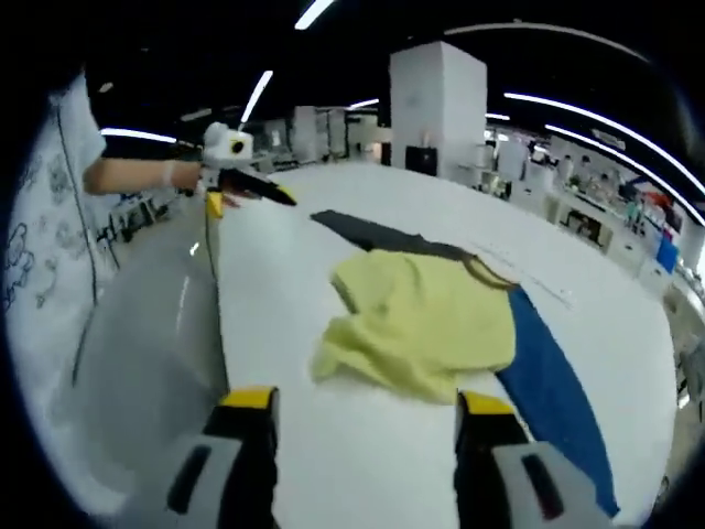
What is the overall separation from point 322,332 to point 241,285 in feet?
0.67

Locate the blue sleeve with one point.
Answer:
[556,391]

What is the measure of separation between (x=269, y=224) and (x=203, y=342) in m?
0.46

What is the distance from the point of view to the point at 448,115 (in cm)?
219.1

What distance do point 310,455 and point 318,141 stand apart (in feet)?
22.33

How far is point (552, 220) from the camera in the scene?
6.835 feet

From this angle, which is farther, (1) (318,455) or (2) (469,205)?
(2) (469,205)

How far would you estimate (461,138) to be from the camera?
2446 millimetres

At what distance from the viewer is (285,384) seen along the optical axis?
24.3 cm

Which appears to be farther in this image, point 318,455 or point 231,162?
point 231,162

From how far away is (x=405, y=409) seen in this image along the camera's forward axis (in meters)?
0.22

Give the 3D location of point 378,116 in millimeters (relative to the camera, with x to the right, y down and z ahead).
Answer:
(236, -2670, 2992)

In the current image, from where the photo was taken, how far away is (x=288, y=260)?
46.8 centimetres

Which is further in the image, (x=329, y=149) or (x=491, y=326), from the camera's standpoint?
(x=329, y=149)

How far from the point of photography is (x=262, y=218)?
69.7 cm

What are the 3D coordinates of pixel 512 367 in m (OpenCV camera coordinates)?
(0.199, 0.112, 0.247)

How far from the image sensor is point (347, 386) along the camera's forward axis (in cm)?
24.5

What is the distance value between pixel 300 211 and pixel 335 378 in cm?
62.3
